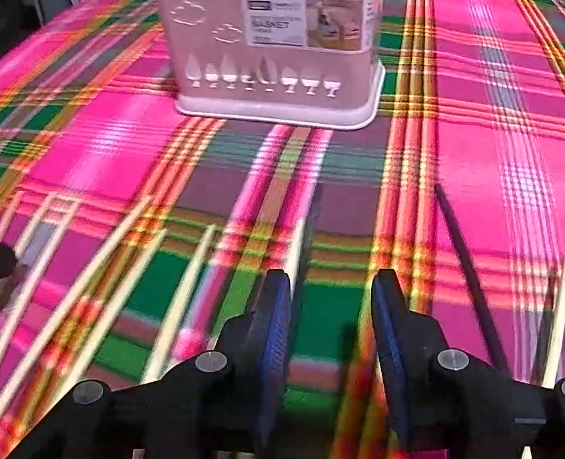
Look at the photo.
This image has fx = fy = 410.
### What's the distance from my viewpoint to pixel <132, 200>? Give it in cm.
Around 23.6 centimeters.

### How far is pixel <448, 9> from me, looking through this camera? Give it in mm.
Somewhere near 383 millimeters.

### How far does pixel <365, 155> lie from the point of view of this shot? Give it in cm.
I'd estimate 23.9 centimeters.

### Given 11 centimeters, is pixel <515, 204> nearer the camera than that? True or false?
false

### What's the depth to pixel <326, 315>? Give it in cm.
It's about 17.7 centimeters away.

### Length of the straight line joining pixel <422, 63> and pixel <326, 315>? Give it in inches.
Roughly 9.3 inches in a straight line.

